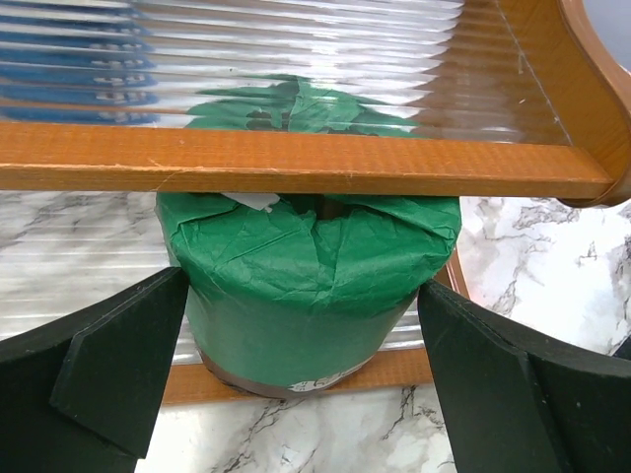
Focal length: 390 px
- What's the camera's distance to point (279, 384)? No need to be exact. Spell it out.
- eighteen centimetres
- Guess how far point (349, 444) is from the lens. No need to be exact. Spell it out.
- twenty-two centimetres
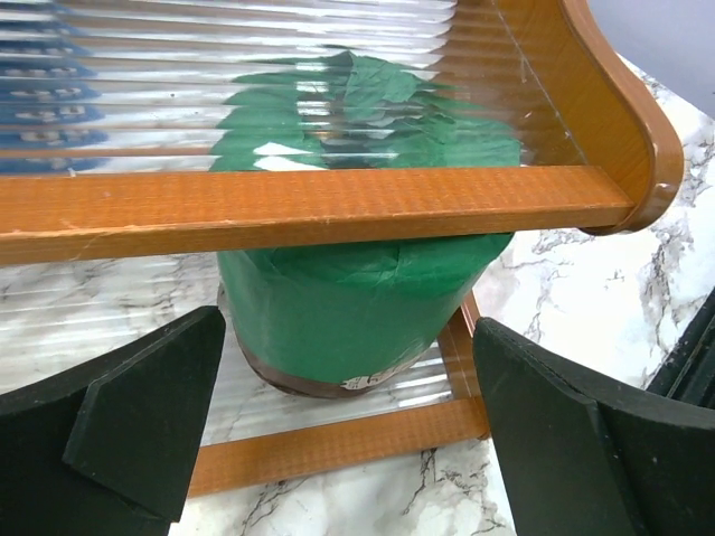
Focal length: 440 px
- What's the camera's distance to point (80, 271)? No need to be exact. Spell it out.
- twenty-five centimetres
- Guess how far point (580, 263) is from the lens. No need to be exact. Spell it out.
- thirty-three centimetres
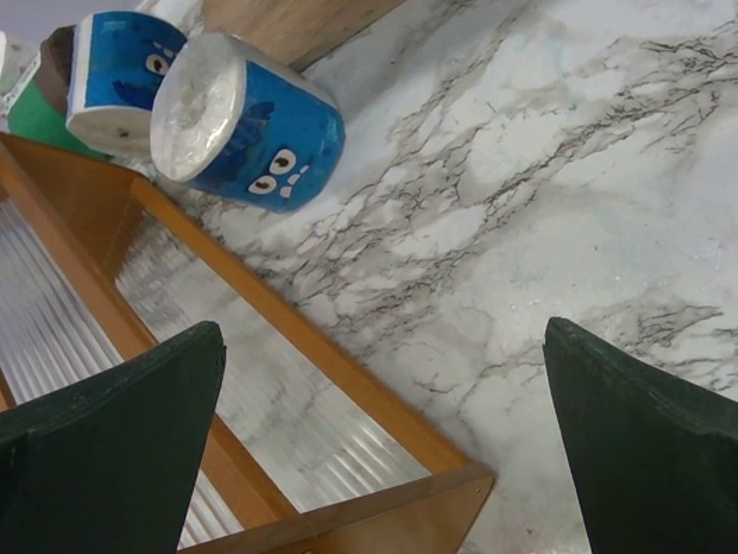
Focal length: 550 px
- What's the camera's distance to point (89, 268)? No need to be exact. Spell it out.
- thirty-three centimetres
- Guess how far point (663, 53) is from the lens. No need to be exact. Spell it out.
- twenty-nine centimetres
